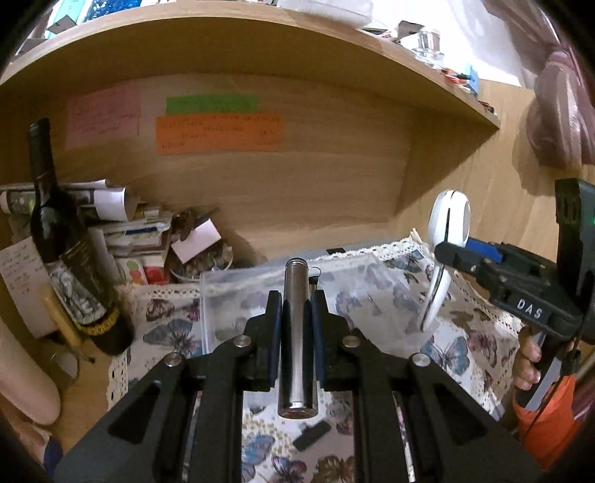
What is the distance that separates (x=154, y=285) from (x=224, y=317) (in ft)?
0.36

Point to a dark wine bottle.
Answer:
[63,256]

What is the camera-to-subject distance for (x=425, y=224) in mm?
465

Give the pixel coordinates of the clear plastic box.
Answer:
[238,297]

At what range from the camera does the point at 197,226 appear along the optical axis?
0.31 meters

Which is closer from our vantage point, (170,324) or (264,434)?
(264,434)

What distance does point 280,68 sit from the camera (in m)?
0.24

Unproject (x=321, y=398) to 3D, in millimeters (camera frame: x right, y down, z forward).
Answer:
(27, 177, 212)

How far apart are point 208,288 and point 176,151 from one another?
217 mm

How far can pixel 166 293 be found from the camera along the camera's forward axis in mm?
283

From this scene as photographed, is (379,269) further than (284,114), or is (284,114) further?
(379,269)

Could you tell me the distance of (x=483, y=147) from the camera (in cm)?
29.6

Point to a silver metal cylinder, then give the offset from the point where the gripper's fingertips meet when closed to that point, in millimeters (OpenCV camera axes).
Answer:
(296, 334), offset (0, 9, -31)

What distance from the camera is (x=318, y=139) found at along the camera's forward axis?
15.08 inches

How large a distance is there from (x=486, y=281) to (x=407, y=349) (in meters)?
0.21

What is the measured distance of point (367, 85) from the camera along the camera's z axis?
28.0cm

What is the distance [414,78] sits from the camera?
0.569 ft

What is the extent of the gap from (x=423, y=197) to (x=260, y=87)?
40.7cm

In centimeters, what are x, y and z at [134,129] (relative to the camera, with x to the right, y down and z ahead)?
(-24.7, -16.9, 25.1)

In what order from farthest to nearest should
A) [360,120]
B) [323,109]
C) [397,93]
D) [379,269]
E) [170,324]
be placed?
[379,269], [360,120], [323,109], [397,93], [170,324]
